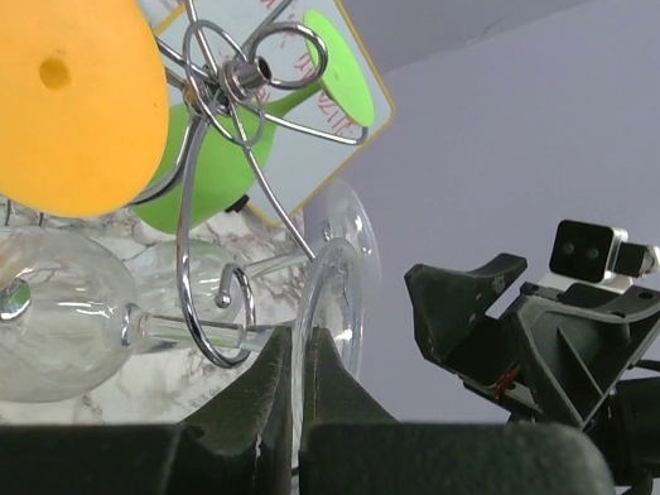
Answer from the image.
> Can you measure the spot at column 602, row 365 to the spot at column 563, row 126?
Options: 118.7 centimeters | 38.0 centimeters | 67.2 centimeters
67.2 centimeters
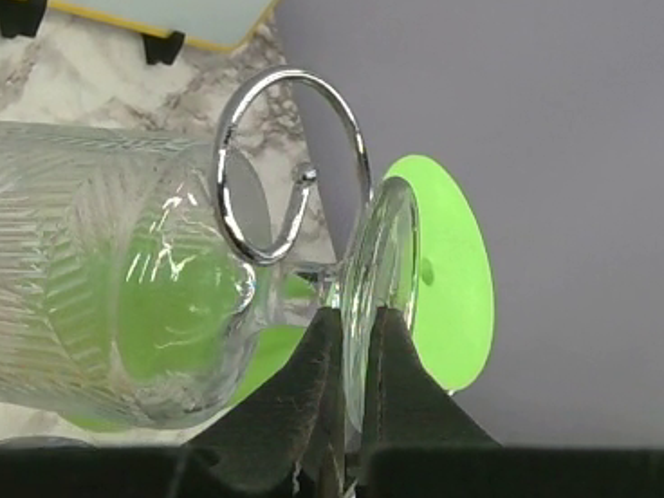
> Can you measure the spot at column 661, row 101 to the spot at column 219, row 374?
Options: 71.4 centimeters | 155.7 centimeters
71.4 centimeters
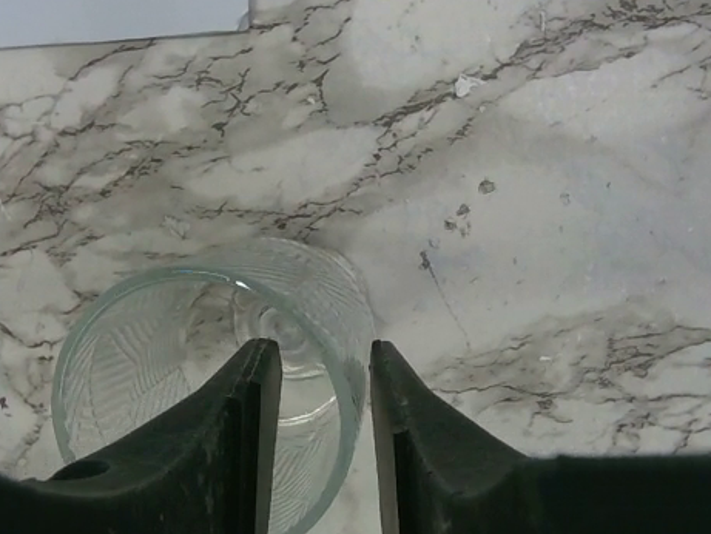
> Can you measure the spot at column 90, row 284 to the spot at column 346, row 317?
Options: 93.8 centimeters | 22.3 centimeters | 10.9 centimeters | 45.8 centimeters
10.9 centimeters
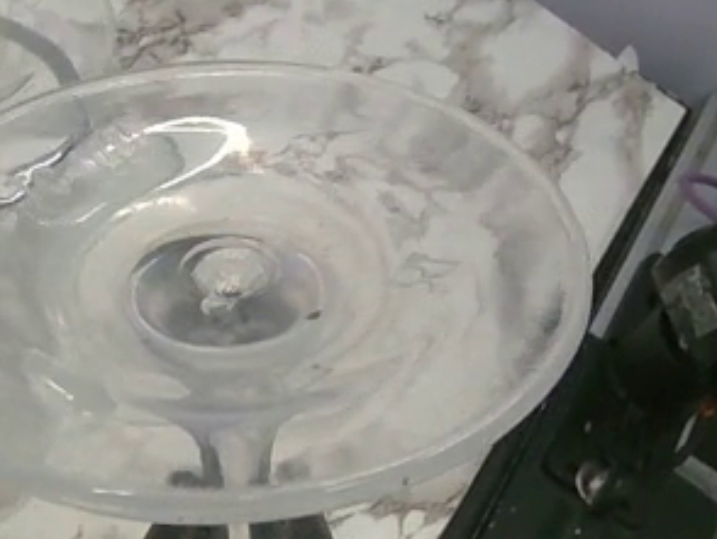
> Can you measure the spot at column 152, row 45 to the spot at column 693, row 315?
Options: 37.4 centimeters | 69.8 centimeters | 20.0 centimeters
37.4 centimeters
